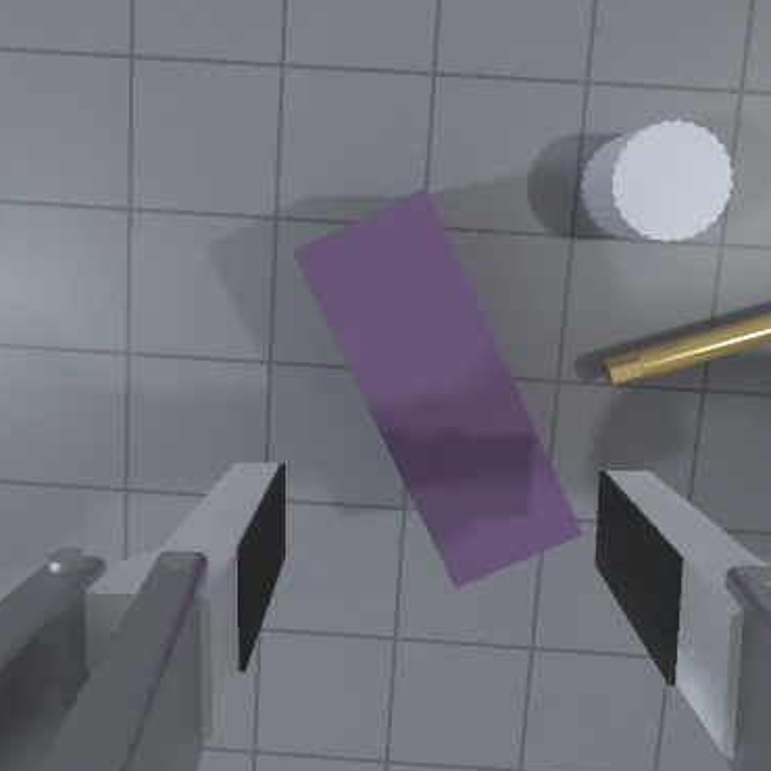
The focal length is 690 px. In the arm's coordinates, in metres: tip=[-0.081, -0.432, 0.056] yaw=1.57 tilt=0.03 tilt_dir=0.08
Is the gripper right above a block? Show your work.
Block: pixel (438, 388)
Spot straight below the gripper: (432, 463)
Offset right in the picture ≈ 0.001 m
Offset up in the picture ≈ 0.019 m
Picture right, in the arm's axes = (cos(yaw), sin(yaw)) = (cos(1.57), sin(1.57)) = (0.001, 1.000)
Picture up, in the arm's axes = (-sin(yaw), cos(yaw)) = (-1.000, 0.001)
Move = offset right × picture right + offset up × picture up = 0.001 × (0.001, 1.000) + 0.019 × (-1.000, 0.001) = (-0.019, 0.001) m
Target = tip + move = (-0.081, -0.432) + (-0.019, 0.001) = (-0.100, -0.431) m
Length of the move = √((-0.019)² + 0.001²) = 0.019 m
Lined up (within 0.02 m)? 0.019 < 0.02, so yes
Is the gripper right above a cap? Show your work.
Cap: pixel (659, 182)
Spot straight below the gripper: (432, 463)
Offset right in the picture ≈ 0.060 m
Offset up in the picture ≈ 0.070 m
Picture right, in the arm's axes = (cos(yaw), sin(yaw)) = (cos(1.57), sin(1.57)) = (0.001, 1.000)
Picture up, in the arm's axes = (-sin(yaw), cos(yaw)) = (-1.000, 0.001)
Move = offset right × picture right + offset up × picture up = 0.060 × (0.001, 1.000) + 0.070 × (-1.000, 0.001) = (-0.070, 0.060) m
Target = tip + move = (-0.081, -0.432) + (-0.070, 0.060) = (-0.151, -0.372) m
Length of the move = √((-0.070)² + 0.060²) = 0.092 m
Lined up (within 0.02 m)? 0.092 ≥ 0.02, so no
